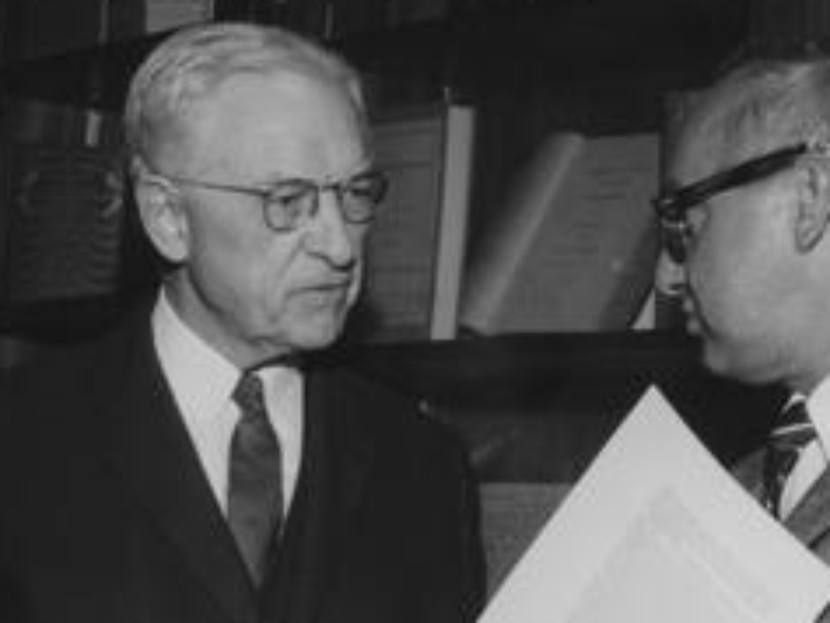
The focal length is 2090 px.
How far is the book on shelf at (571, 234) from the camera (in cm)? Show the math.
Edges: (558, 134), (558, 334)
Real size ~ 27.7 cm
Apparent size = 334 - 134 = 200 px
Distance from the camera = focal length * real size / apparent size = 2090 * 27.7 / 200 = 289.5 cm
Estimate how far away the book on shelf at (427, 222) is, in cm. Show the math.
Edges: (427, 107), (413, 340)
Real size ~ 34.0 cm
Apparent size = sqrt((427 - 413)**2 + (340 - 107)**2) = 233 px
Distance from the camera = focal length * real size / apparent size = 2090 * 34.0 / 233 = 305.0 cm
